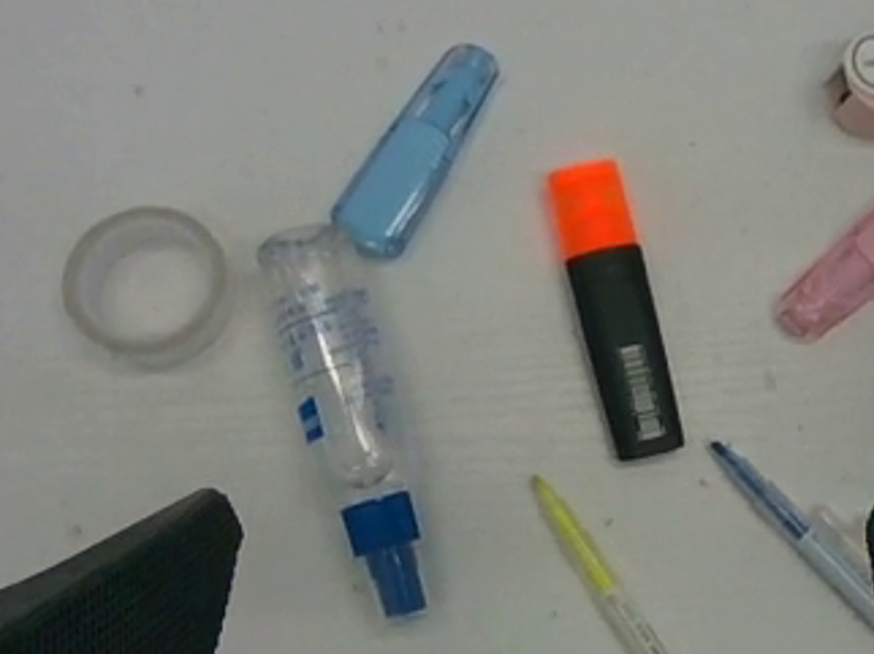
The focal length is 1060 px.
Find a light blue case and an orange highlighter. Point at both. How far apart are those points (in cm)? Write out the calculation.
Light blue case: pixel (416, 153), depth ≈ 36.4 cm
Orange highlighter: pixel (609, 308), depth ≈ 36.3 cm
Offset in the image plane ≈ 8.5 cm
Depth offset = 36.4 − 36.3 = 0.1 cm
Total distance = √(offset in the image plane² + depth offset²) = √(8.5² + 0.1²) = 8.5 cm
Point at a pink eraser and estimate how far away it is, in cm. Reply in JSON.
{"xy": [872, 253], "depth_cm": 38.2}
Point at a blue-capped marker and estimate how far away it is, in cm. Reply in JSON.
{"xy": [337, 413], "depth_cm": 33.2}
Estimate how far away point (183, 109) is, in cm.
36.8
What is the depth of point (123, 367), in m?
0.35
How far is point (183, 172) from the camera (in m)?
0.36
